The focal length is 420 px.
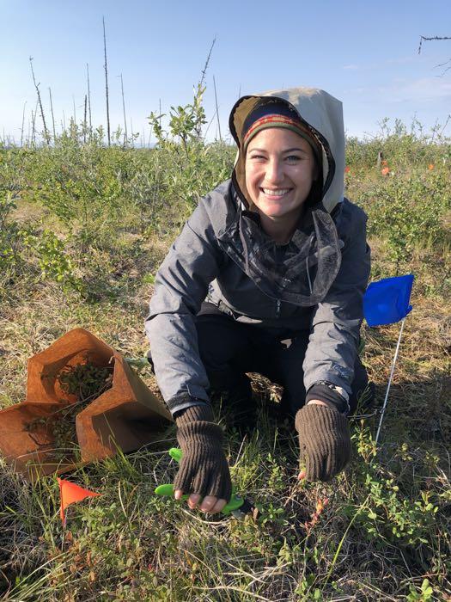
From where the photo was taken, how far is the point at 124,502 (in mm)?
1540

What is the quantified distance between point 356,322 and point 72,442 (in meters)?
1.25

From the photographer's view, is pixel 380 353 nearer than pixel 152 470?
No

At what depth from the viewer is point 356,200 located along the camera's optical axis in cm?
474

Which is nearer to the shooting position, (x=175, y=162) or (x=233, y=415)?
(x=233, y=415)

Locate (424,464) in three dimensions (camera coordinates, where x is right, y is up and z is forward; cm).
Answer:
(81, -66, 169)

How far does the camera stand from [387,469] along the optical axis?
1.67m

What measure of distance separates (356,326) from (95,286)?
2041mm

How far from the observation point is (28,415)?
5.73 feet

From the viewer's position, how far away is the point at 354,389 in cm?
186

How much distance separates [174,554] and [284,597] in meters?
0.36

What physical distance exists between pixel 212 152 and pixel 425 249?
7.35 feet

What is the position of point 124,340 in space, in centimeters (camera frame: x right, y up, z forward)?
(-62, -24, 259)

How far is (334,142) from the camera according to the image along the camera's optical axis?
1.49 m

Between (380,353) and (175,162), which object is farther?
(175,162)

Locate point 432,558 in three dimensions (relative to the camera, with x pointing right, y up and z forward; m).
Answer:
(0.67, -0.84, 1.37)

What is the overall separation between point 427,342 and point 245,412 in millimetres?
1350

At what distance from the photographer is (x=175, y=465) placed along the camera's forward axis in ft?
5.64

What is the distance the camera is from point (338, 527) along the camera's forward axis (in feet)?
4.83

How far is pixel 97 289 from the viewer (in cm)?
301

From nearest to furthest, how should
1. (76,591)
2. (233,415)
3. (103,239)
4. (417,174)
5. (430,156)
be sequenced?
(76,591) → (233,415) → (103,239) → (417,174) → (430,156)

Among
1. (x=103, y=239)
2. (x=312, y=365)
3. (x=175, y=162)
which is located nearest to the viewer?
(x=312, y=365)

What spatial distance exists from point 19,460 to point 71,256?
228 centimetres
